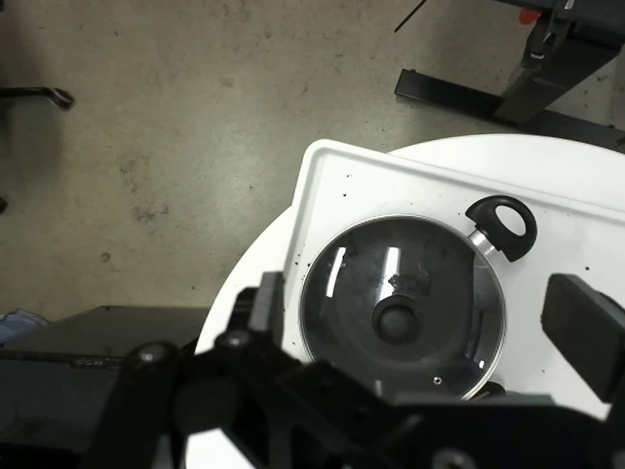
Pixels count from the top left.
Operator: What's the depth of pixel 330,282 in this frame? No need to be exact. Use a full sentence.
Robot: Measured from the camera, pixel 330,282 is 0.7 m away.
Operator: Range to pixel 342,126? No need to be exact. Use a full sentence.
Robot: In camera coordinates, pixel 342,126 has a depth of 1.5 m.
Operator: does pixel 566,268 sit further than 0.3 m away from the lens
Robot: Yes
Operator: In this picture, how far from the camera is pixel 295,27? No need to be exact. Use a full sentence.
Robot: By my estimate, pixel 295,27 is 1.5 m from the camera.
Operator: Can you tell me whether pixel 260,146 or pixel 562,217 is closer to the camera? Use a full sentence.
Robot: Between pixel 260,146 and pixel 562,217, the lens is nearest to pixel 562,217.
